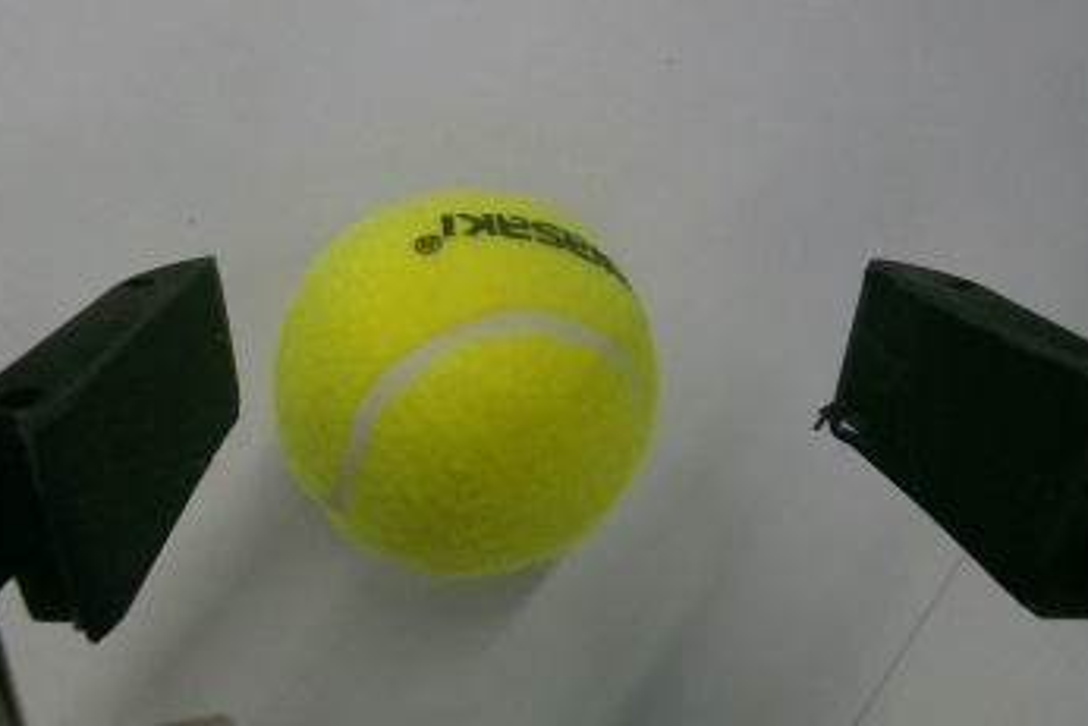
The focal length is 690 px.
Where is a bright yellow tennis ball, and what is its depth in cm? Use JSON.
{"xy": [466, 385], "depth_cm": 9.1}
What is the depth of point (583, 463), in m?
0.10
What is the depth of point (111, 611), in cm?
7.0
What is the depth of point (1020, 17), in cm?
20.9
